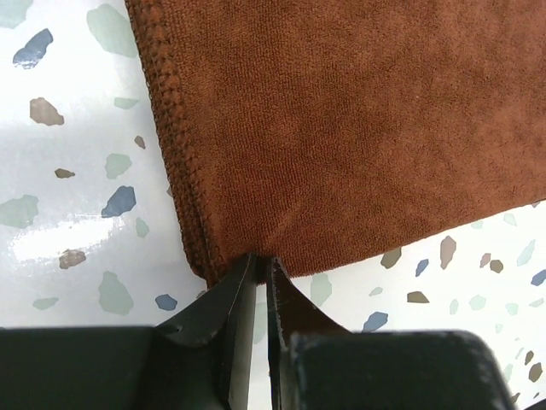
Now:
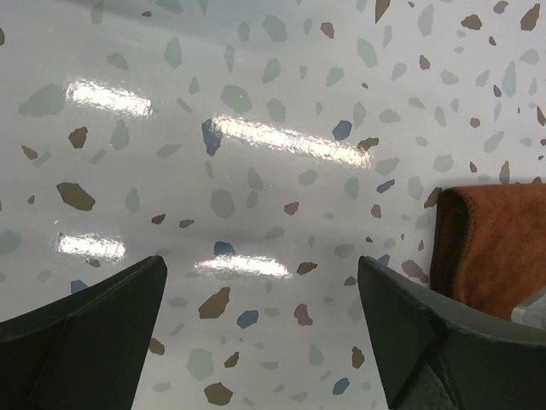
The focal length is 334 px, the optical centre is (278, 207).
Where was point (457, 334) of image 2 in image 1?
on the gripper
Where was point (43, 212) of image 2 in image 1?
out of view
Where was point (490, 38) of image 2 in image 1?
out of view
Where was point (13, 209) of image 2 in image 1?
out of view
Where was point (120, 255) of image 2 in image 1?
out of view
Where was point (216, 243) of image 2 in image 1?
out of view
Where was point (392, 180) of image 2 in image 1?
[43, 32]
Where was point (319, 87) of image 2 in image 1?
out of view
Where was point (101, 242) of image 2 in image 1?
out of view
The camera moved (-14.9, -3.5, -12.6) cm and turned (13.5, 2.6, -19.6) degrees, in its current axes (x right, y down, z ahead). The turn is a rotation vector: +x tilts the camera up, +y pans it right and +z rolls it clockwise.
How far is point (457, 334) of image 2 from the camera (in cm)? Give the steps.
In image 1: it moves with the camera, so can't triangulate
Estimated depth ≈ 6.9 cm
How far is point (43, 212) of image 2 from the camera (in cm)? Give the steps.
In image 1: out of view, so can't triangulate
Estimated depth ≈ 18.5 cm
